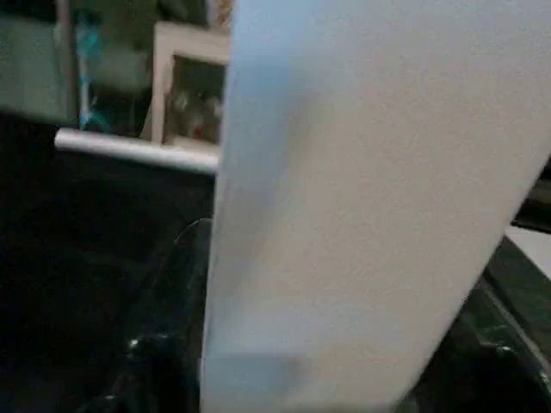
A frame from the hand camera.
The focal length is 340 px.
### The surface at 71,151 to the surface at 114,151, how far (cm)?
Approximately 7.2 cm.

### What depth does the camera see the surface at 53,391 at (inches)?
Approximately 9.4 in.

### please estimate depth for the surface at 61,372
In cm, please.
Approximately 25.1 cm.

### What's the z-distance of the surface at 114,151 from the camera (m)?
Approximately 0.595 m.

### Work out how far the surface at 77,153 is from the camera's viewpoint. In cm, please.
Approximately 58.1 cm.

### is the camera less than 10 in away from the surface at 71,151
No.

